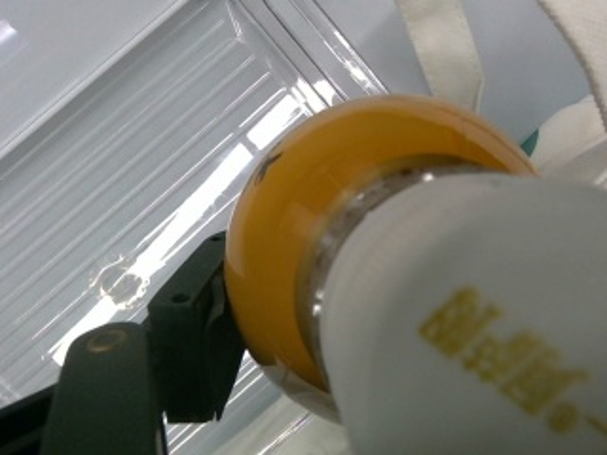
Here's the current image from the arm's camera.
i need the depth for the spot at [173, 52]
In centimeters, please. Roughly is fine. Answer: around 19 centimeters
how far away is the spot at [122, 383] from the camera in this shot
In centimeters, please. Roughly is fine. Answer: around 7 centimeters
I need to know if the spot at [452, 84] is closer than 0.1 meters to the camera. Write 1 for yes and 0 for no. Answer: 0
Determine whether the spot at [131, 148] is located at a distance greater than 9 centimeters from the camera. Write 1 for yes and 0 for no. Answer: 1
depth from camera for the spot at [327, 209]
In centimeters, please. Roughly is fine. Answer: around 8 centimeters
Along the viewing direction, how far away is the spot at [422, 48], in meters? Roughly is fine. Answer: around 0.17 meters
